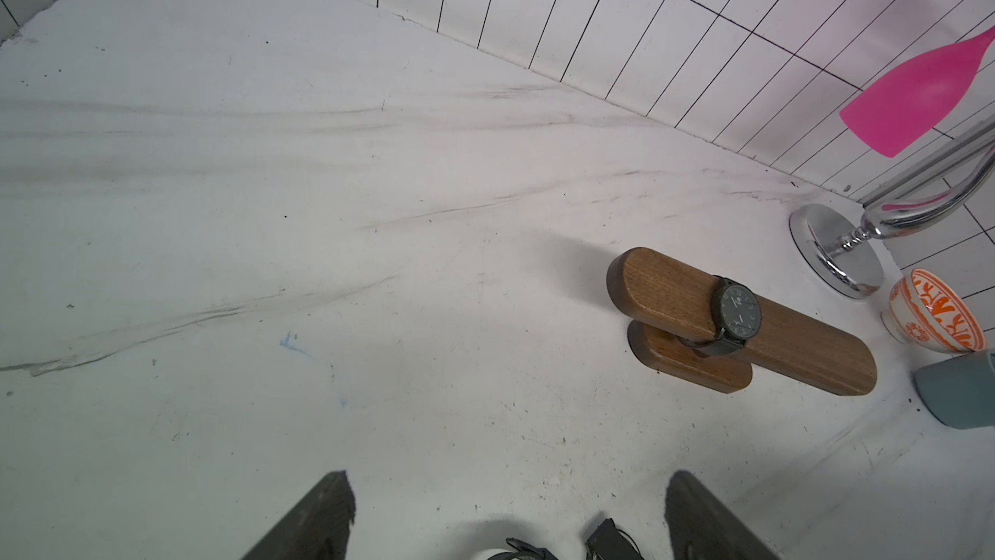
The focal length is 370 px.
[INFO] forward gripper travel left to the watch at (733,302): 174 mm
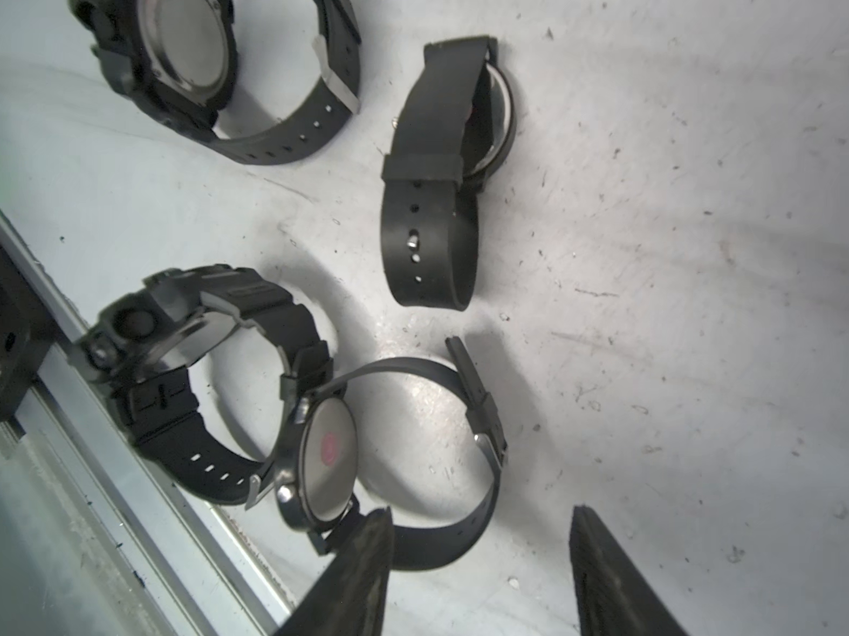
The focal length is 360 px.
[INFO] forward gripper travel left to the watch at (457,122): 49 mm
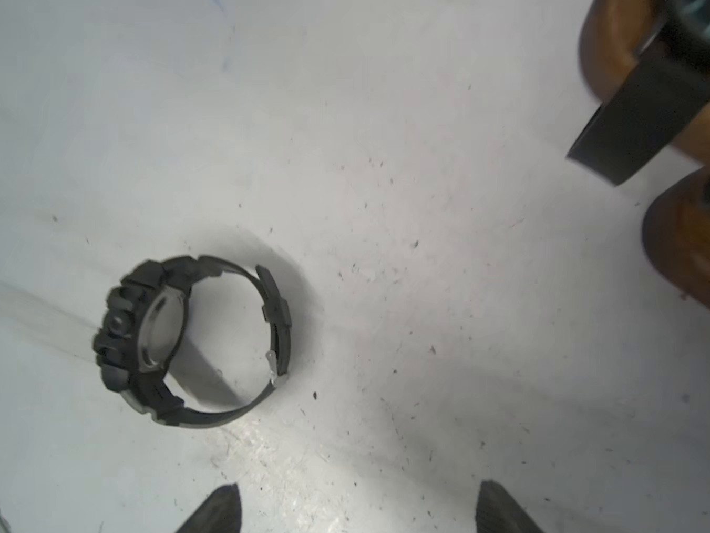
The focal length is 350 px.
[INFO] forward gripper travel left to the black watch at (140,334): 67 mm
